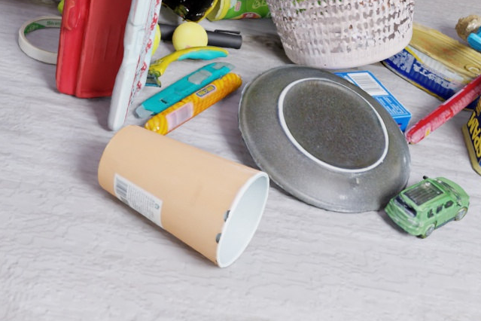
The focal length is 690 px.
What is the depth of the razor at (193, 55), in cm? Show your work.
Opposite edges: (145, 85), (225, 49)
True size across the view ≈ 9.5 cm
Size in the image = √((225 - 145)² + (85 - 49)²) = 88 px
Depth = focal length · true size / size in the image = 690 · 9.5 / 88 = 74.5 cm
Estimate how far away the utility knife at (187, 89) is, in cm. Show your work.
Opposite edges: (134, 115), (227, 63)
True size across the view ≈ 11.2 cm
Size in the image = √((227 - 134)² + (115 - 63)²) = 107 px
Depth = focal length · true size / size in the image = 690 · 11.2 / 107 = 72.2 cm
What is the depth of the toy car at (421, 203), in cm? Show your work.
Opposite edges: (397, 226), (459, 186)
True size across the view ≈ 6.7 cm
Size in the image = √((459 - 397)² + (226 - 186)²) = 74 px
Depth = focal length · true size / size in the image = 690 · 6.7 / 74 = 62.5 cm
